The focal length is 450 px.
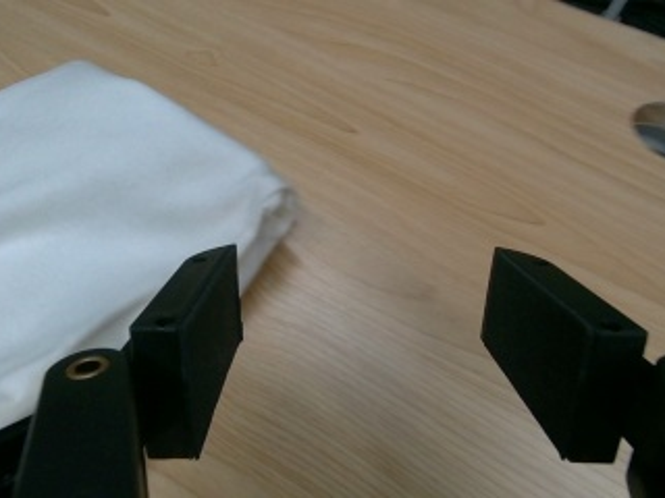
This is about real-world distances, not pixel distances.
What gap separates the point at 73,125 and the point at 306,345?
0.122 metres

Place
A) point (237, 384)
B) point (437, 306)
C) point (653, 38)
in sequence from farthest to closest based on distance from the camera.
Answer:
point (653, 38) > point (437, 306) > point (237, 384)

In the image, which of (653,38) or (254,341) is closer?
(254,341)

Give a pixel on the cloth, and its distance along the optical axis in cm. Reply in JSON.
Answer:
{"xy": [38, 270], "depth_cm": 15.3}

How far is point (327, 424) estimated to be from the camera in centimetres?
15.4

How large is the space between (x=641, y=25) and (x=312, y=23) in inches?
70.49

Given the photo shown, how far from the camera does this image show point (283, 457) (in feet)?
0.484

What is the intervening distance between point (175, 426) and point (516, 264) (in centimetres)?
7.0

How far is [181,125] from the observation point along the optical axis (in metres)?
0.170

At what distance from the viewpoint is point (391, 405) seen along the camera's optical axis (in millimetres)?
159

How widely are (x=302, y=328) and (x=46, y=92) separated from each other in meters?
0.148

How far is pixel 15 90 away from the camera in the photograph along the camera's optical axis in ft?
0.638

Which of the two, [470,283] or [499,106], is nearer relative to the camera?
[470,283]

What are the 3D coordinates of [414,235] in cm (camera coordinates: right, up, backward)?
(3.6, 0.6, -19.9)

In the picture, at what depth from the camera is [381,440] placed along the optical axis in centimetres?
15.2

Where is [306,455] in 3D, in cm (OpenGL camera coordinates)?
(-0.9, -6.8, -14.9)

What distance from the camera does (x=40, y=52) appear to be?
249mm

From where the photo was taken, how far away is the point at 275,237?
6.86 inches
